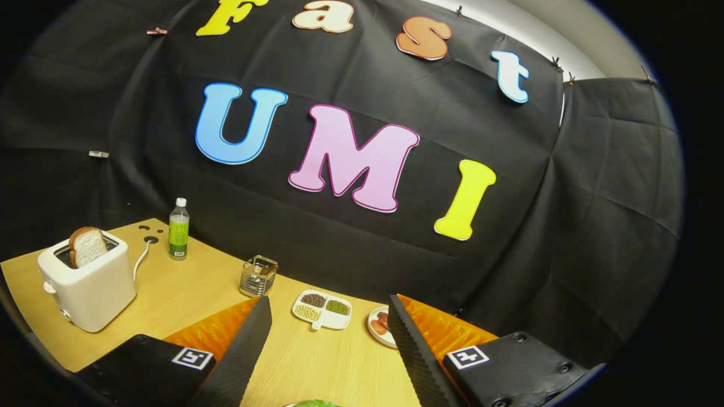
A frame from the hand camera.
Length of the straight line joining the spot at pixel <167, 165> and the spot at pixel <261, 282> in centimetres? roughly 62.2 cm
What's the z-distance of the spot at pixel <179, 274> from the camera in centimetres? roughly 50.5 cm
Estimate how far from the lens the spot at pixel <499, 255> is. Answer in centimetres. roughly 80.2 cm
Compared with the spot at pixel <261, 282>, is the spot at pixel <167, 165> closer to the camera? nope
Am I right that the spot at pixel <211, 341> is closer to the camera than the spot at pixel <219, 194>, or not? yep
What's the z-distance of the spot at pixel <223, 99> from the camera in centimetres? roughly 65.1 cm
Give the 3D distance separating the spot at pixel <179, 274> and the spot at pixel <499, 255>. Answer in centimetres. roughly 106.0 cm
